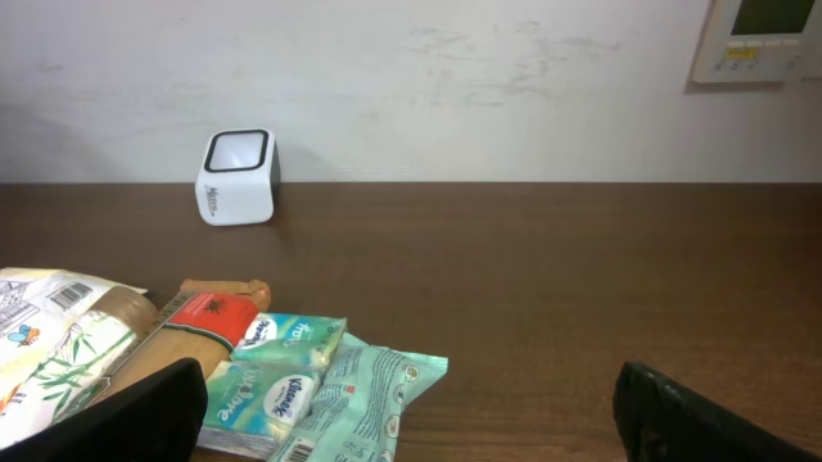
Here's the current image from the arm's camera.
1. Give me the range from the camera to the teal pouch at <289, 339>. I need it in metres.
0.310
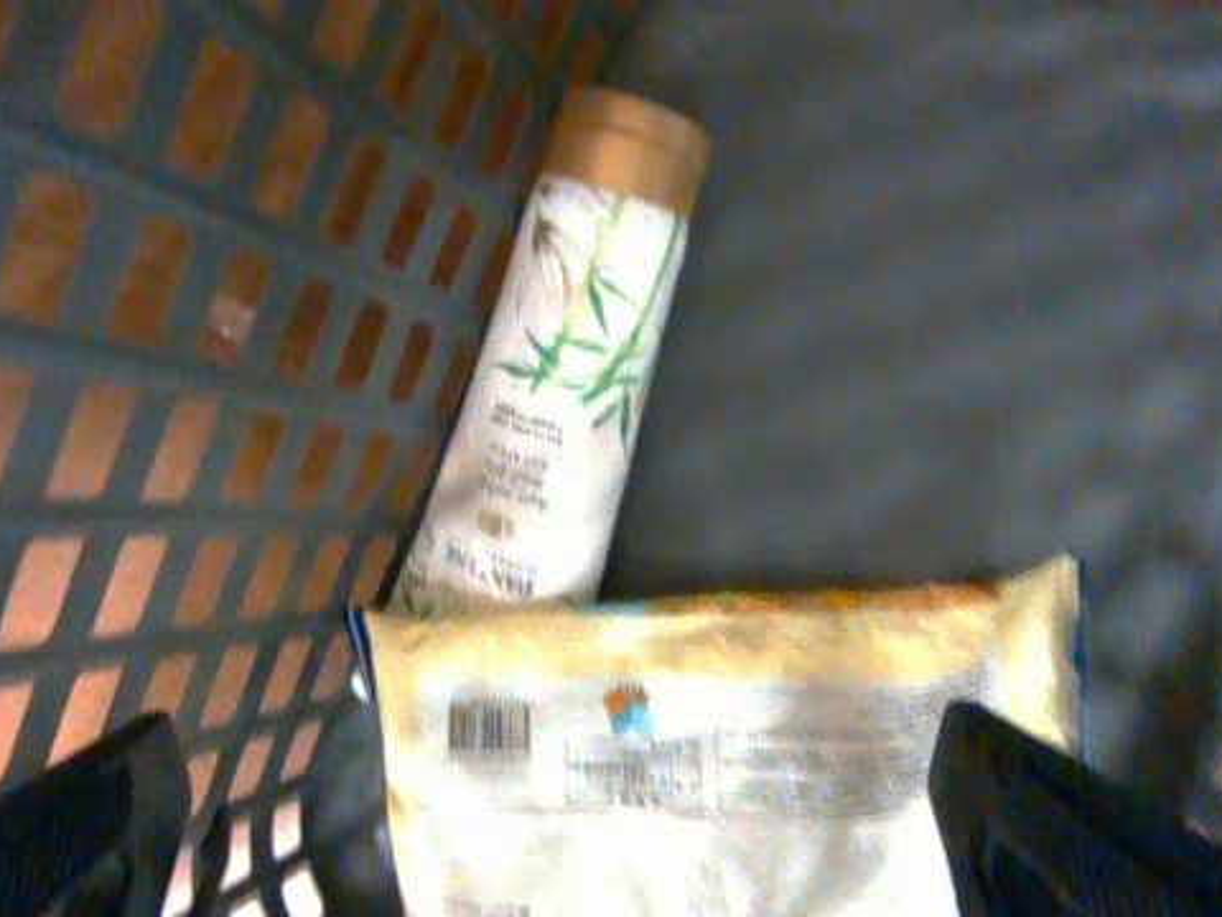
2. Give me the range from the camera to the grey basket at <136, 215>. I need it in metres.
0.157
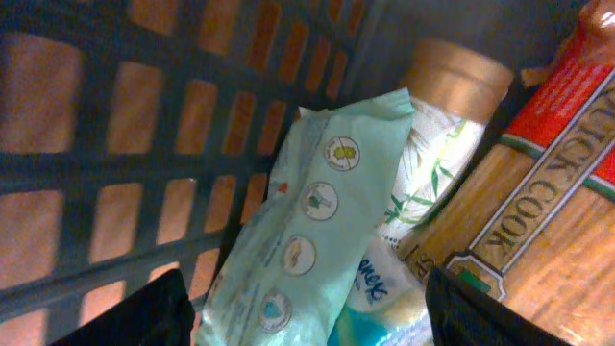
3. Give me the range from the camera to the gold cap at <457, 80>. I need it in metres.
0.135
